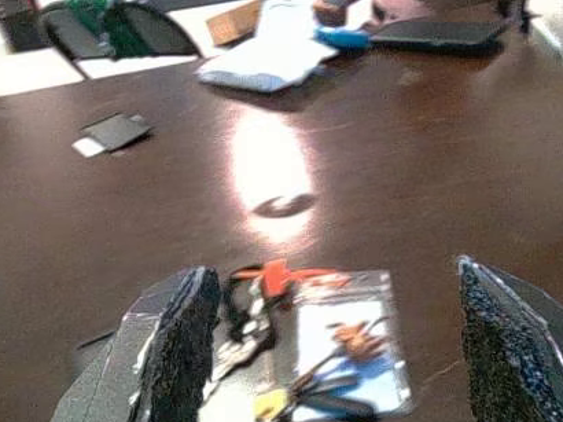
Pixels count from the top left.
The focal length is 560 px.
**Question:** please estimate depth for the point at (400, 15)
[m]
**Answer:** 1.091 m.

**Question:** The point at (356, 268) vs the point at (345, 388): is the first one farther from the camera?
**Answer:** Yes.

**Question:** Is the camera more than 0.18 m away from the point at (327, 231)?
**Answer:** Yes.

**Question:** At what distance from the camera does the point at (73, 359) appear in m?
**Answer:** 0.346 m.

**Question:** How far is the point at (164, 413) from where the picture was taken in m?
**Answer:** 0.077 m.

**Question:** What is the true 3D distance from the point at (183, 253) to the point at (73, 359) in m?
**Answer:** 0.113 m.

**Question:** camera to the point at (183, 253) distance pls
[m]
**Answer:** 0.423 m.

